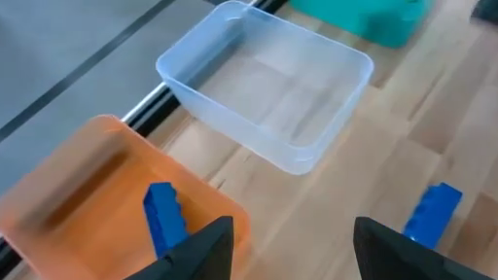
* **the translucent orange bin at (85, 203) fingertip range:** 28.7 centimeters.
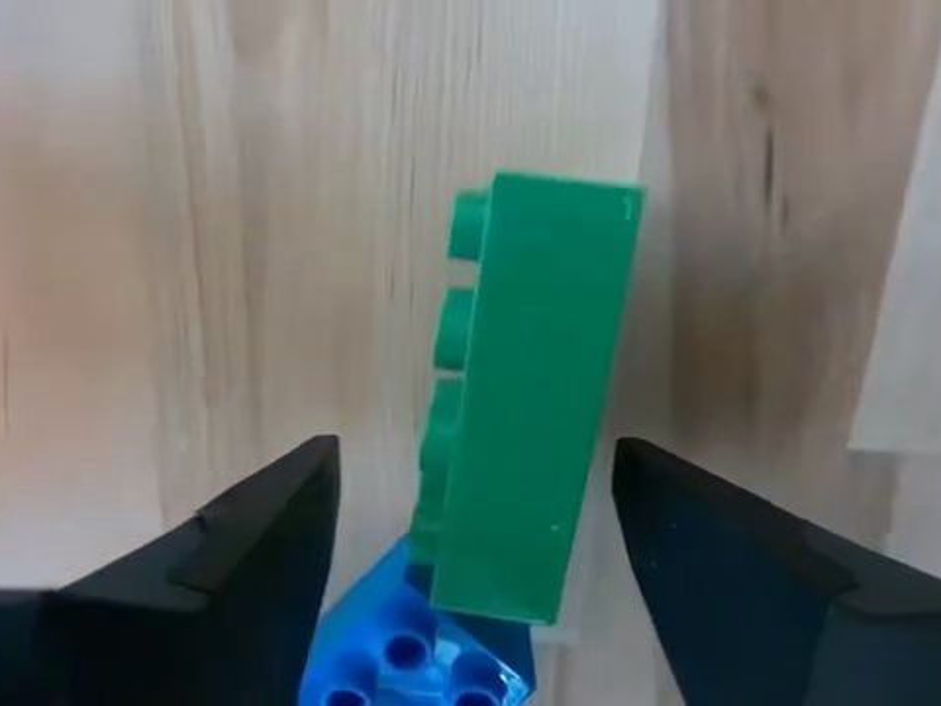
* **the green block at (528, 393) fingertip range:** 2.7 centimeters.
